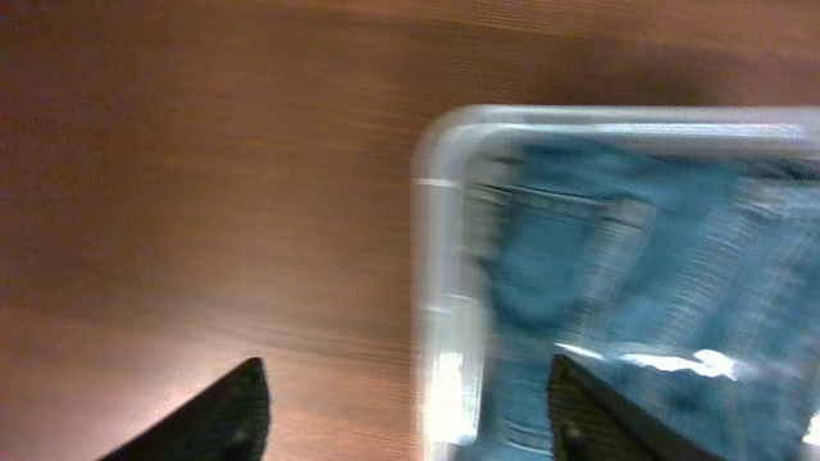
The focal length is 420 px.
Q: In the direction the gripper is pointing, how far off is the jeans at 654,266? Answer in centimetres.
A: 19.4 cm.
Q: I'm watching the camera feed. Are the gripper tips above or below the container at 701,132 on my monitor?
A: Below.
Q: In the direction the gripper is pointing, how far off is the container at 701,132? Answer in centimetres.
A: 22.1 cm.
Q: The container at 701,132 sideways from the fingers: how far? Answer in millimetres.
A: Right by 204 mm.
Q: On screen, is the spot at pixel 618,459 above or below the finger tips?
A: Below.
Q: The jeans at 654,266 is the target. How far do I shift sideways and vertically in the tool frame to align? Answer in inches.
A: Right by 7.1 in; down by 3.4 in.
